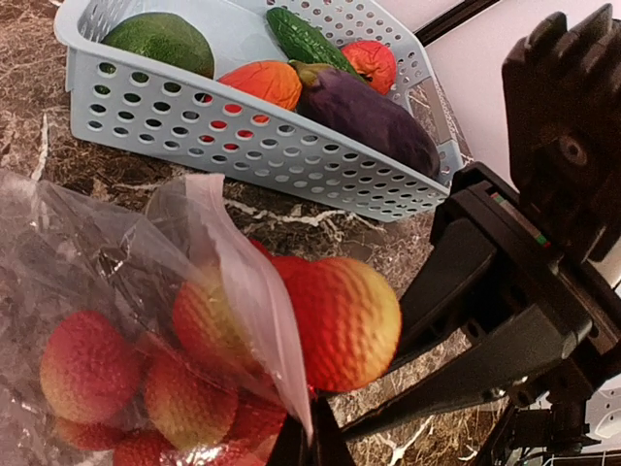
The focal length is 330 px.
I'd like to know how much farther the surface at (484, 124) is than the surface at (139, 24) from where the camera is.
18.4 in.
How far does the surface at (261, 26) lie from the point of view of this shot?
10.8 in.
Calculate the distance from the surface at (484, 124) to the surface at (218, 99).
25.2 in.
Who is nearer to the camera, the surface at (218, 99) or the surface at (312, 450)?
The surface at (312, 450).
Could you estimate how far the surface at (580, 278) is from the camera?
3.4 in.
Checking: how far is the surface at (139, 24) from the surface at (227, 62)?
4.6 in.
